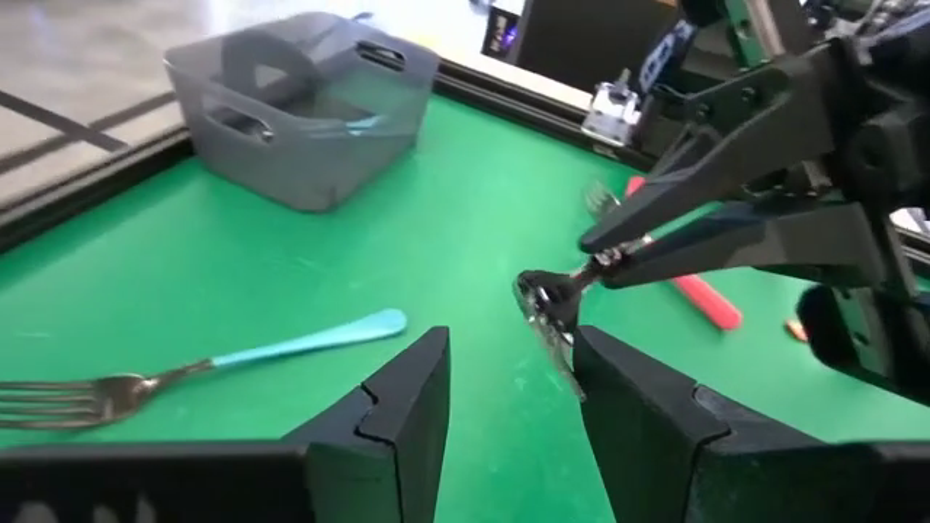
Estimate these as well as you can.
**Which way would a fan aimed from the blue handle at 379,326 at the fork at 50,406 push the air, right or left as seen by the camera?**
Left.

**If a printer prints this photo starting from its top edge, which of the fork at 50,406 or the blue handle at 379,326 gets printed first?**
The blue handle.

**Which direction, left or right, is a sideways-moving arm going if it passes over the blue handle at 379,326 before the fork at 50,406?**
Left.

